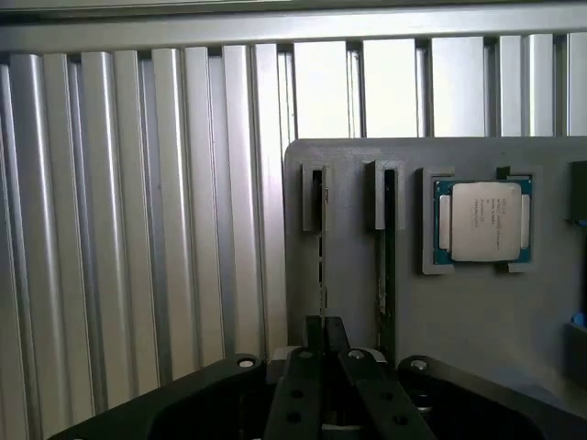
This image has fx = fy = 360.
[request] Please compute the straight-line distance between the square processor @ (x=481, y=221) and the ram @ (x=324, y=237). Answer in a sentence.
[reply] The distance separating the square processor @ (x=481, y=221) and the ram @ (x=324, y=237) is roughly 8.3 cm.
[request] What's the depth to the surface at (x=203, y=336)? Answer in a sentence.
[reply] Looking through the camera, the surface at (x=203, y=336) is about 21.2 cm away.
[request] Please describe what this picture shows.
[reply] A black gripper reaches over a grey holder containing a computer processor and thin upright parts in slots, with ridged silvery metal behind it.
[request] How far apart, point to point, are the surface at (x=293, y=149) and the surface at (x=359, y=115)? Answer in a sentence.
[reply] The surface at (x=293, y=149) and the surface at (x=359, y=115) are 4.4 cm apart.
[request] Tell me the distance from the viewpoint to the ram @ (x=324, y=237). Answer in a sentence.
[reply] The ram @ (x=324, y=237) appears at a camera distance of 19.7 cm.
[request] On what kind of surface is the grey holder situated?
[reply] The grey holder is situated on a silvery metal surface with parallel ridges.
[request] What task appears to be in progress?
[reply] Handling computer components with a gripper
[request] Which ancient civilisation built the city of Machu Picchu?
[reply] Machu Picchu was built by the Inca civilisation.
